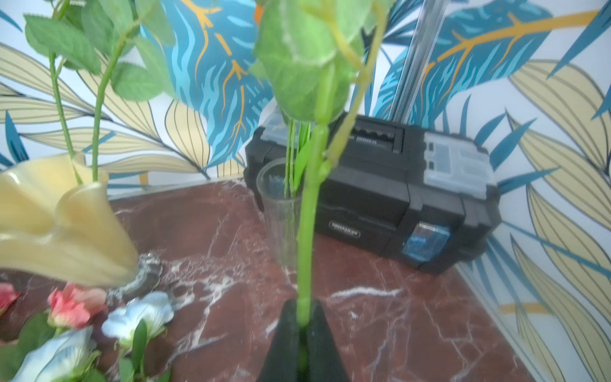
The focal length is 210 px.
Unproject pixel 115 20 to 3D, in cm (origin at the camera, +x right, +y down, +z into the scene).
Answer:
(-14.8, -12.5, 17.1)

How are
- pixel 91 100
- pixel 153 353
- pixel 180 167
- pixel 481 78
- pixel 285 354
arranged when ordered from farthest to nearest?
pixel 180 167 → pixel 91 100 → pixel 481 78 → pixel 153 353 → pixel 285 354

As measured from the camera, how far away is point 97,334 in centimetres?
34.9

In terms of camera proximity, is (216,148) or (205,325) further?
(216,148)

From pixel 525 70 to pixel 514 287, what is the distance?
34.6cm

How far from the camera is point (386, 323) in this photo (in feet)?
1.184

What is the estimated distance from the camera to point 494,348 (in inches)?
13.33

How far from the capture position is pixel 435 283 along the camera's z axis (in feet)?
1.322

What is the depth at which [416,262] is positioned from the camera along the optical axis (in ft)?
1.297

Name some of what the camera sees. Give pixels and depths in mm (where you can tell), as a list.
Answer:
- black toolbox [396,185]: 318 mm
- clear vase [281,212]
- green stem [308,205]

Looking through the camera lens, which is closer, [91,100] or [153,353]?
[153,353]

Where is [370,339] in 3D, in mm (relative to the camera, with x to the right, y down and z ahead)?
(114, 228, 346)

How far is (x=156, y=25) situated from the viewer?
159mm

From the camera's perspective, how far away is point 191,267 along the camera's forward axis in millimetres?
421

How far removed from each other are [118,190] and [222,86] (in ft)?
1.247

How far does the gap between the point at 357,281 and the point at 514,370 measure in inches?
9.70

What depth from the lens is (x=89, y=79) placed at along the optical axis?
1.306 ft

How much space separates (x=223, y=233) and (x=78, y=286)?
23.7 cm
